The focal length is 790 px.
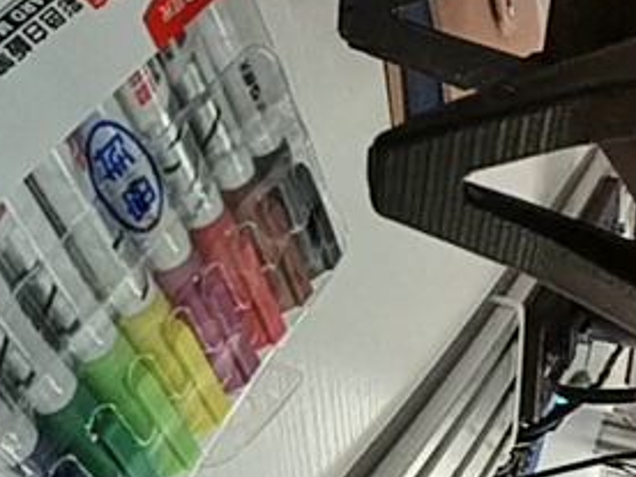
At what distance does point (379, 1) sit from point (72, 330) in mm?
109

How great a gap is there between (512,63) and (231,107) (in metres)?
0.09

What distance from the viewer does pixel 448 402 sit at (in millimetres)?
317

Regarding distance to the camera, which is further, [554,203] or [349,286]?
[554,203]

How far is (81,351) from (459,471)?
0.26m

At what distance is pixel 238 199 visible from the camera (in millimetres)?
162

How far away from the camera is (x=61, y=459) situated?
0.427 feet

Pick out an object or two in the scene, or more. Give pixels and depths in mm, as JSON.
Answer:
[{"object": "pack", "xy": [49, 137], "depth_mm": 117}]

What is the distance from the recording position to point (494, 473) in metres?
0.40

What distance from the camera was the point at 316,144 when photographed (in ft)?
0.70

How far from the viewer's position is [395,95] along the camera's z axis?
246 millimetres

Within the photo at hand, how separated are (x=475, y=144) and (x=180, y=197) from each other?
0.187ft

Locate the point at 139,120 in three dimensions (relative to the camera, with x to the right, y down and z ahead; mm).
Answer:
(-31, -20, 133)

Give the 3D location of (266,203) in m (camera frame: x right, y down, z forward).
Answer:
(-0.011, -0.008, 0.170)

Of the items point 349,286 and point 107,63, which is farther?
point 349,286

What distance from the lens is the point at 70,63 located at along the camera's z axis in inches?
4.64

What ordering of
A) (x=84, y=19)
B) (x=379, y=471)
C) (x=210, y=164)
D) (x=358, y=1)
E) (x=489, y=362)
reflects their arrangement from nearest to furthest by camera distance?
(x=84, y=19) → (x=210, y=164) → (x=358, y=1) → (x=379, y=471) → (x=489, y=362)

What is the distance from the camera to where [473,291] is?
347mm
